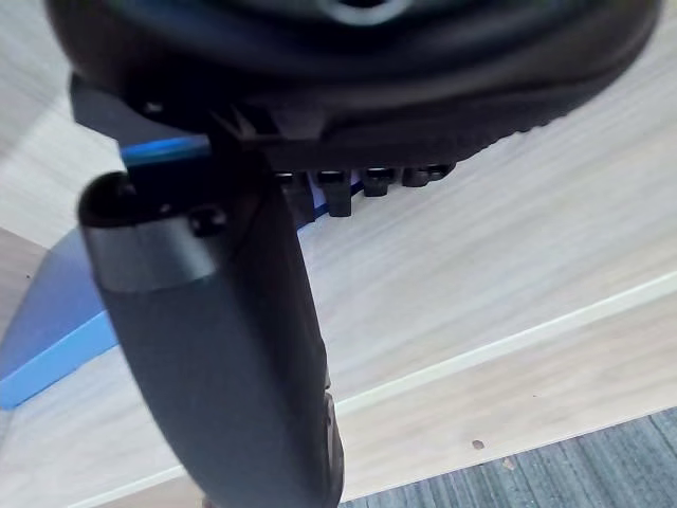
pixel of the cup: Not in view.
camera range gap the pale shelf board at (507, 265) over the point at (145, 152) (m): 0.093
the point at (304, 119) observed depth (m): 0.053
